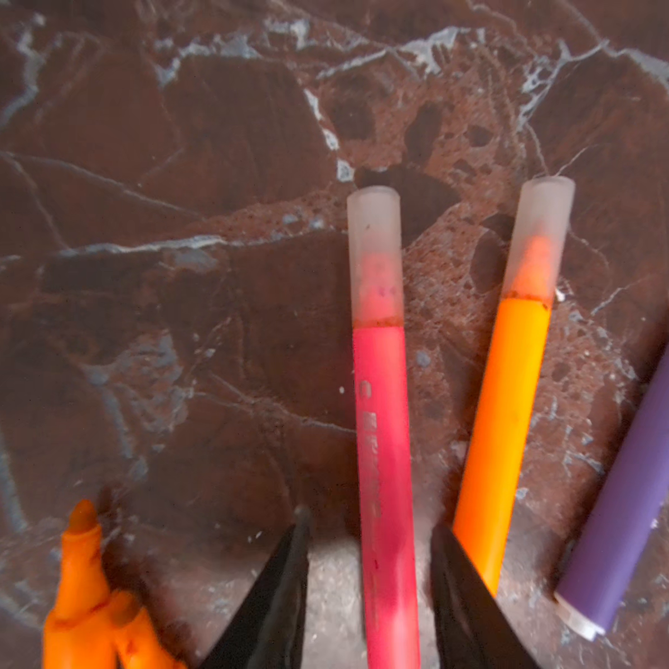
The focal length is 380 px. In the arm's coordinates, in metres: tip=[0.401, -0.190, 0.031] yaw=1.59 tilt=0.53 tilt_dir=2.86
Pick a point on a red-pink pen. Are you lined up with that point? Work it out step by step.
Red-pink pen: at (379, 435)
Where the gripper would land: (360, 529)
Gap right in the image ~ 0.004 m
Gap up in the image ~ 0.025 m
Image right, in the arm's axes = (cos(yaw), sin(yaw)) = (cos(1.59), sin(1.59)) = (-0.019, 1.000)
Image up, in the arm's axes = (-sin(yaw), cos(yaw)) = (-1.000, -0.019)
Move = gap right * image right + gap up * image up = 0.004 * (-0.019, 1.000) + 0.025 * (-1.000, -0.019) = (-0.025, 0.004) m
Target = tip + move = (0.401, -0.190) + (-0.025, 0.004) = (0.376, -0.186) m
Distance to move = sqrt((-0.025)**2 + 0.004**2) = 0.025 m
Lined up (within 0.02 m)? 0.025 >= 0.02, so no
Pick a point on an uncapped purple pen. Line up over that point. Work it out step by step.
Uncapped purple pen: at (648, 463)
Where the gripper would land: (360, 529)
Gap right in the image ~ 0.092 m
Gap up in the image ~ 0.012 m
Image right, in the arm's axes = (cos(yaw), sin(yaw)) = (cos(1.59), sin(1.59)) = (-0.019, 1.000)
Image up, in the arm's axes = (-sin(yaw), cos(yaw)) = (-1.000, -0.019)
Move = gap right * image right + gap up * image up = 0.092 * (-0.019, 1.000) + 0.012 * (-1.000, -0.019) = (-0.014, 0.092) m
Target = tip + move = (0.401, -0.190) + (-0.014, 0.092) = (0.387, -0.098) m
Distance to move = sqrt((-0.014)**2 + 0.092**2) = 0.093 m
Lined up before the move (within 0.02 m)? 0.093 >= 0.02, so no
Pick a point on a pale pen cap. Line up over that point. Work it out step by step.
Pale pen cap: at (374, 255)
Where the gripper would land: (360, 529)
Gap right in the image ~ 0.003 m
Gap up in the image ~ 0.071 m
Image right, in the arm's axes = (cos(yaw), sin(yaw)) = (cos(1.59), sin(1.59)) = (-0.019, 1.000)
Image up, in the arm's axes = (-sin(yaw), cos(yaw)) = (-1.000, -0.019)
Move = gap right * image right + gap up * image up = 0.003 * (-0.019, 1.000) + 0.071 * (-1.000, -0.019) = (-0.071, 0.002) m
Target = tip + move = (0.401, -0.190) + (-0.071, 0.002) = (0.330, -0.188) m
Distance to move = sqrt((-0.071)**2 + 0.002**2) = 0.071 m
Lined up before the move (within 0.02 m)? 0.071 >= 0.02, so no
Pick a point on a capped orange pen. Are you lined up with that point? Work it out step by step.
Capped orange pen: at (510, 416)
Where the gripper would land: (360, 529)
Gap right in the image ~ 0.044 m
Gap up in the image ~ 0.028 m
Image right, in the arm's axes = (cos(yaw), sin(yaw)) = (cos(1.59), sin(1.59)) = (-0.019, 1.000)
Image up, in the arm's axes = (-sin(yaw), cos(yaw)) = (-1.000, -0.019)
Move = gap right * image right + gap up * image up = 0.044 * (-0.019, 1.000) + 0.028 * (-1.000, -0.019) = (-0.029, 0.043) m
Target = tip + move = (0.401, -0.190) + (-0.029, 0.043) = (0.372, -0.147) m
Distance to move = sqrt((-0.029)**2 + 0.043**2) = 0.052 m
Lined up (within 0.02 m)? 0.052 >= 0.02, so no
